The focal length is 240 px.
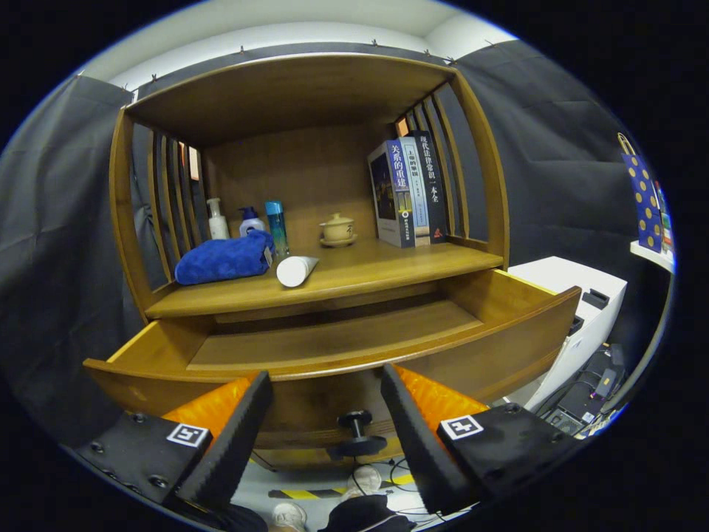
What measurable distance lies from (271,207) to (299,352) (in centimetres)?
40.6

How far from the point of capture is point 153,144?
0.922 feet

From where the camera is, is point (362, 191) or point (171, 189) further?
point (362, 191)

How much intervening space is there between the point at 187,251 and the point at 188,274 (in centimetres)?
11.7

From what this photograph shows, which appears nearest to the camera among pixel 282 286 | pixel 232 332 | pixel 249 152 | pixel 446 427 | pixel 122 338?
pixel 446 427

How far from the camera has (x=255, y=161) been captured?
1.888ft

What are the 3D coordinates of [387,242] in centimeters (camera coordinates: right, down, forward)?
(8.0, -6.4, 57.6)

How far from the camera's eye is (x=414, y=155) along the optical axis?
442 millimetres

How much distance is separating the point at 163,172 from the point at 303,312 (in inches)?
18.19

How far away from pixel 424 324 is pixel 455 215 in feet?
0.879

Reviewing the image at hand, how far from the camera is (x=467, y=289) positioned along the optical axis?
16.40 inches

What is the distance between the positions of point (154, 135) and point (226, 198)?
12.51 inches

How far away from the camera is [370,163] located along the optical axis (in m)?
0.590

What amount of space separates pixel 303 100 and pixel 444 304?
589 mm

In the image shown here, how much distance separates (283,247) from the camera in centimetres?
60.3

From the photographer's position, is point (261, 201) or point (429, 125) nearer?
point (429, 125)

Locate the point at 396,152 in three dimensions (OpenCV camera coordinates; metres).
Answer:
(0.093, -0.263, 0.437)

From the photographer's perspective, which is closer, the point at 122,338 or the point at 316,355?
the point at 316,355

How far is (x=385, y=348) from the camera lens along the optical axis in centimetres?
35.2

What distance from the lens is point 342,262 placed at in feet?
1.400

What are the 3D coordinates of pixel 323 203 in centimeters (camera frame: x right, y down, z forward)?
(-8.1, -19.8, 64.2)

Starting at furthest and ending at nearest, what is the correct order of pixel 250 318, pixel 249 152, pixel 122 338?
pixel 122 338 → pixel 249 152 → pixel 250 318

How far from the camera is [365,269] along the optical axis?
0.373 m
